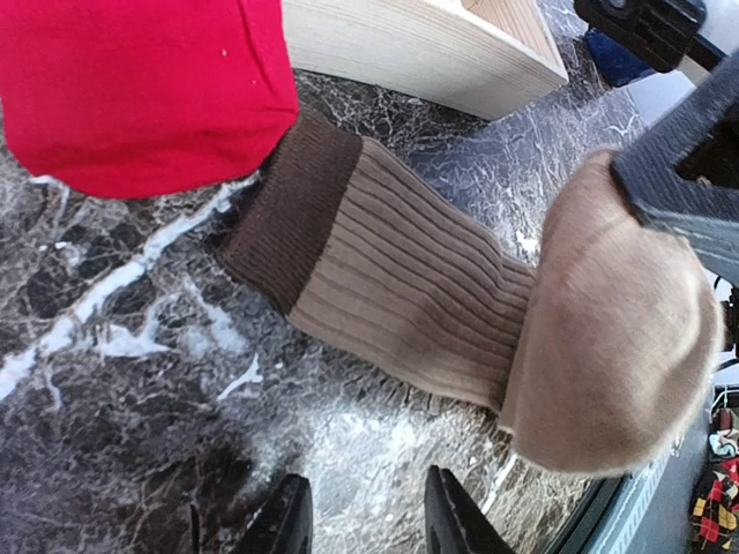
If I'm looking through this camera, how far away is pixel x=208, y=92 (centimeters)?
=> 8.3 centimeters
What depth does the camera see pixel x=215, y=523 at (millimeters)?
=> 99 millimeters
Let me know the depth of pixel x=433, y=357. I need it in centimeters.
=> 14.8 centimeters
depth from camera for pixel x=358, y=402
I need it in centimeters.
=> 13.2 centimeters
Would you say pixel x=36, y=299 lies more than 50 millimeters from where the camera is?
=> yes
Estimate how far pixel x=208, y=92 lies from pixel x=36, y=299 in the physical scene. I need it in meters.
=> 0.073 meters
